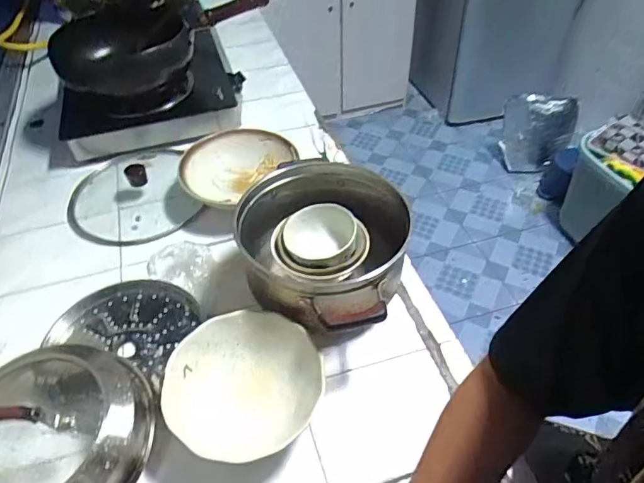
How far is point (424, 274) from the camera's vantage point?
65.02 inches

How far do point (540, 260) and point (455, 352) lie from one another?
1.179 meters

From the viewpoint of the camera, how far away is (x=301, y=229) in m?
0.743

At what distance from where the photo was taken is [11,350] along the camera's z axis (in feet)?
2.388

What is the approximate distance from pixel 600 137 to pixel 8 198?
5.351 ft

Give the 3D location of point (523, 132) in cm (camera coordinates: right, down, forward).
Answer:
(78.9, -42.7, 192.7)

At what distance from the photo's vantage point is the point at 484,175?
2047 millimetres

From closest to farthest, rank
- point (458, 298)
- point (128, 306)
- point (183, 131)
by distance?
point (128, 306)
point (183, 131)
point (458, 298)

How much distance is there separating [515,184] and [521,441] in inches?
67.97

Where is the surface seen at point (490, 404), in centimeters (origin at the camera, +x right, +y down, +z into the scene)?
(15.0, 14.5, 43.8)

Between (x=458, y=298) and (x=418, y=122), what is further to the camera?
(x=418, y=122)

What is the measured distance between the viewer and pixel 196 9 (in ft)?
4.783

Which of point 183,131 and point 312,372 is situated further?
point 183,131

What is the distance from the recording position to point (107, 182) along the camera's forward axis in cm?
90.5

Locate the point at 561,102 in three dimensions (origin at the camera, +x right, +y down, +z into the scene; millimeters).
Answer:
(922, -535, 1890)

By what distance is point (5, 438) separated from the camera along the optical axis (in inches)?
22.08

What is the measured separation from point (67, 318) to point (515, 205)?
1658 millimetres

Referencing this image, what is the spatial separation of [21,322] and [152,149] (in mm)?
417

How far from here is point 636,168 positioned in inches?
57.16

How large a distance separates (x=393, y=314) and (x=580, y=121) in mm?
1618

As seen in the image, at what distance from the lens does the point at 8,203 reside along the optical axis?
885mm

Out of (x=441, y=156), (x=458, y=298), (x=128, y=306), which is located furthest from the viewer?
(x=441, y=156)

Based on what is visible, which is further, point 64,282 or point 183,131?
point 183,131
